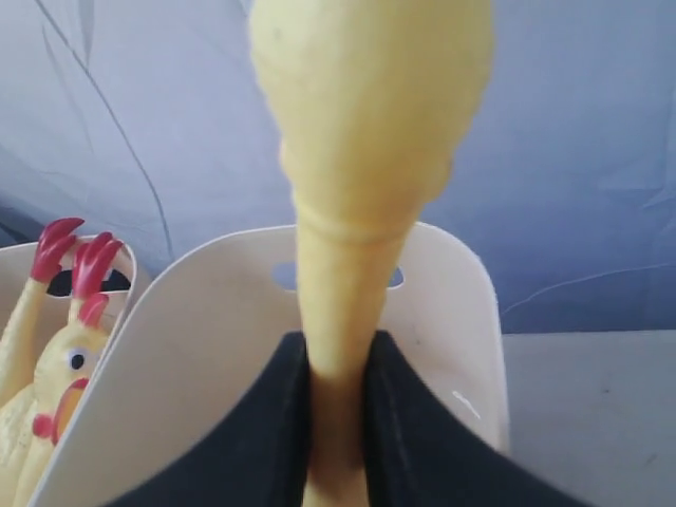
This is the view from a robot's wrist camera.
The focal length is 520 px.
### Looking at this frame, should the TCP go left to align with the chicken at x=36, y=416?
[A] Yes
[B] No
[A]

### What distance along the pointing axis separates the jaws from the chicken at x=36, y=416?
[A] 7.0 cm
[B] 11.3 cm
[B]

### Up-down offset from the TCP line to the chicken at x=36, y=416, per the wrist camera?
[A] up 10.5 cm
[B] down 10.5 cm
[B]

